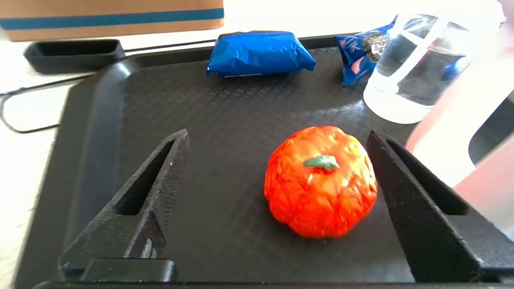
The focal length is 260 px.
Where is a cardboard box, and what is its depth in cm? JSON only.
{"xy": [34, 19], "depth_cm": 30.0}
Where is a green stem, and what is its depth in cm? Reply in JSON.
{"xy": [323, 161], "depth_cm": 15.8}
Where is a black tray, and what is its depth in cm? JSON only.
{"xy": [150, 97], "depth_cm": 26.9}
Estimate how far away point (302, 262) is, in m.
0.18
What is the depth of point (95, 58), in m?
0.28
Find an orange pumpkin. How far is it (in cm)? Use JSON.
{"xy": [320, 182], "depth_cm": 15.8}
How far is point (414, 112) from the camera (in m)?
0.25
